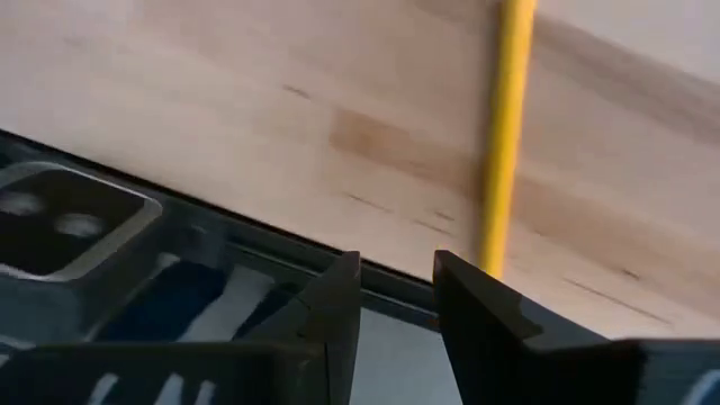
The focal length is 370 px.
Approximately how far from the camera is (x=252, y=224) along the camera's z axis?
0.138m

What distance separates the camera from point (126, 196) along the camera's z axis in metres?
0.120

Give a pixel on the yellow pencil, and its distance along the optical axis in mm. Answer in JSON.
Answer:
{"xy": [502, 134], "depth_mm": 113}

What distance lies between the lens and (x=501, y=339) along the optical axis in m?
0.065

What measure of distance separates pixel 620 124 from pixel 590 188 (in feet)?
0.070

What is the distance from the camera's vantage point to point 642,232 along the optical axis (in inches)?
4.84

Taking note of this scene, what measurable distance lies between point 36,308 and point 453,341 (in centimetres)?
10.3

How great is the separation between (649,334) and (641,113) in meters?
0.088

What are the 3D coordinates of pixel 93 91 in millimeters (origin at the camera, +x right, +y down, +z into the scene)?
(-92, -38, 123)

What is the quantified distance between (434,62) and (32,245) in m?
0.121

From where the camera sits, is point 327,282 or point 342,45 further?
point 342,45

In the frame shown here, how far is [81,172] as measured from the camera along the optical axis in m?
0.122

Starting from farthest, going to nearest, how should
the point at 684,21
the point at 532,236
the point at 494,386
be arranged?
1. the point at 532,236
2. the point at 684,21
3. the point at 494,386

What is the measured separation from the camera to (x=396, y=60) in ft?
0.357

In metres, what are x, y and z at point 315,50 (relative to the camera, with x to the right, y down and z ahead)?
(-0.015, -0.046, 0.110)

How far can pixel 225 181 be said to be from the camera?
0.432 feet

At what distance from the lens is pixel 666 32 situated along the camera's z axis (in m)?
0.099

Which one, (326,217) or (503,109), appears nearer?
(503,109)
